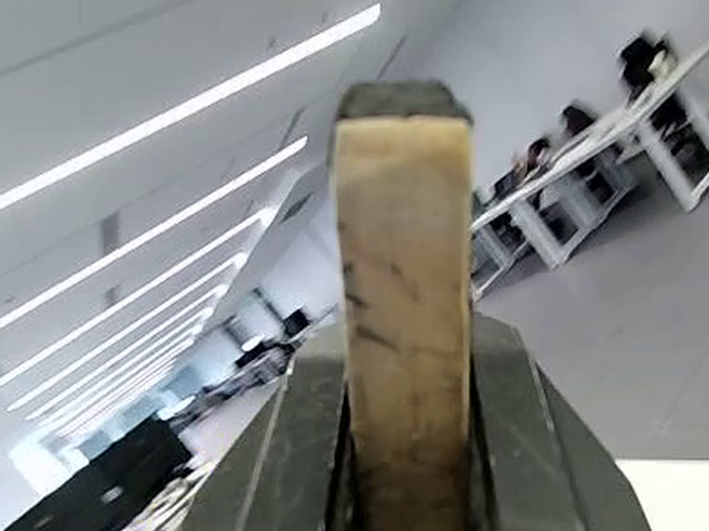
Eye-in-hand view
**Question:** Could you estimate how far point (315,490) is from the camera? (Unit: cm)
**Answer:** 6 centimetres

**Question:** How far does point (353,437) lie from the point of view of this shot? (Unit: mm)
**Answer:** 66 millimetres

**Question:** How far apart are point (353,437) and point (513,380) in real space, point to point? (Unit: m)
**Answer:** 0.02 metres

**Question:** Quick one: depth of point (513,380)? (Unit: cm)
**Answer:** 7 centimetres

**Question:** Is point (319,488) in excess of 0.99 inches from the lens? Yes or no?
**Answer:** Yes

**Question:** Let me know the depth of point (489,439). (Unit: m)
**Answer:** 0.06 metres

